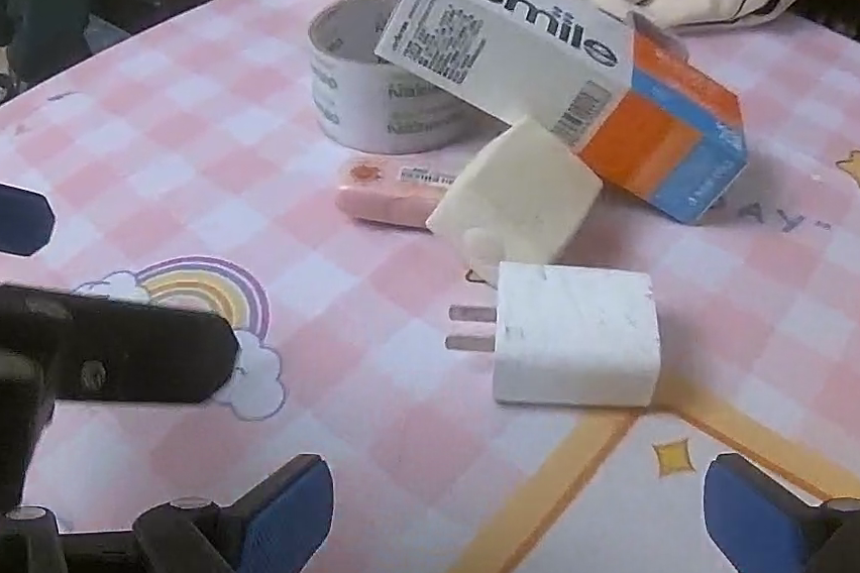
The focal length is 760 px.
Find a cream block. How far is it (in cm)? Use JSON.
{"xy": [516, 204], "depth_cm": 25.1}
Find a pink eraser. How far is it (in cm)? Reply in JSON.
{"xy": [385, 201], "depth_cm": 27.7}
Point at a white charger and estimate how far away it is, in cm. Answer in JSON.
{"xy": [576, 335], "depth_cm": 22.4}
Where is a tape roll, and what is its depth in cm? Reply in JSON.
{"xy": [378, 88], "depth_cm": 29.9}
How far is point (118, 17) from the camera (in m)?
0.449
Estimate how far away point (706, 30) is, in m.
0.431
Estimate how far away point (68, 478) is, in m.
0.202
